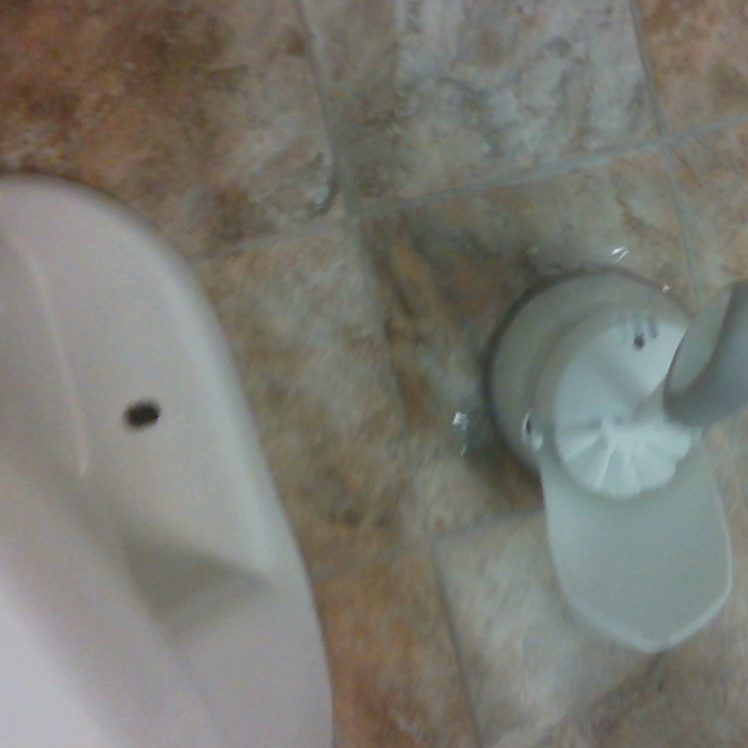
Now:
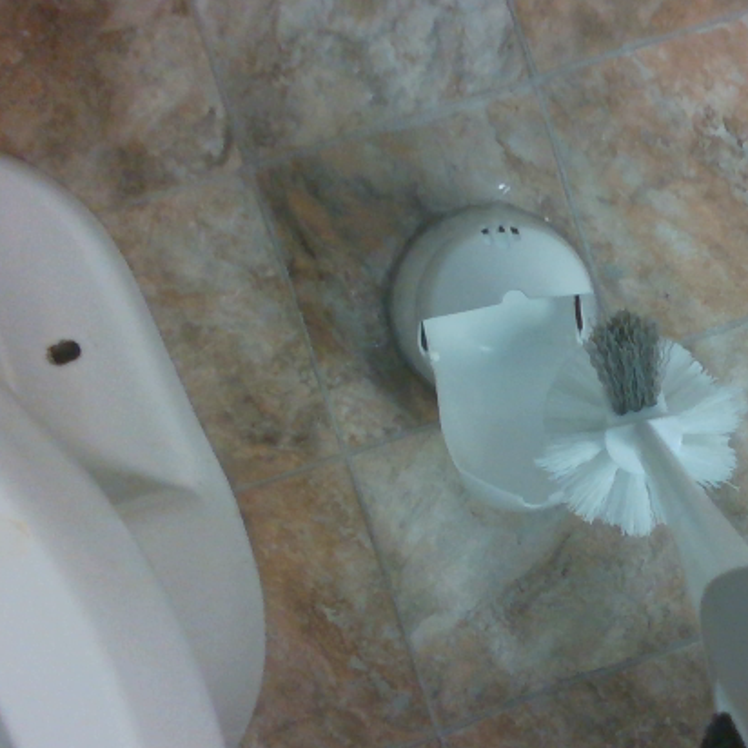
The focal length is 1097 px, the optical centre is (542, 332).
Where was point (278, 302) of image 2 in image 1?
[374, 364]
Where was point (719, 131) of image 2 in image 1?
out of view
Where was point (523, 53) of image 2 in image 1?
[653, 111]
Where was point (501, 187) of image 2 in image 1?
[619, 251]
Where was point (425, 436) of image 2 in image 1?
[518, 523]
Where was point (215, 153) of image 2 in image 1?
[318, 201]
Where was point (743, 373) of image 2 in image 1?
out of view
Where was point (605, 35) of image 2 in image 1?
[745, 95]
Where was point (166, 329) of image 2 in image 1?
[253, 386]
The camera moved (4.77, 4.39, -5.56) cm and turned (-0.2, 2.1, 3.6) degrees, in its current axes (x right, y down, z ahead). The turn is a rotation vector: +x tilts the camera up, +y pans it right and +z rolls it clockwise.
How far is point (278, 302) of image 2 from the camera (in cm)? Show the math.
In image 1: (374, 364)
Lens distortion: small
With the camera's turn undone = (374, 364) rotated by (0.2, -2.1, -3.6) degrees = (335, 372)
Parallax in y = 372 - 302 = 70 px
Pixels from centre = 372 - 332 = 40 px
Depth = (focal length * move down - pixels from centre * move ahead) / parallax = (1097 * 4.39 - 40 * (-5.56)) / 70 = (4815.83 - (-222.4)) / 70 = 5038.23 / 70 = 72.0 cm
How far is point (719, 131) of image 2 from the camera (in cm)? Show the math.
In image 1: out of view, so can't triangulate
Depth by eye ~ 74.9 cm
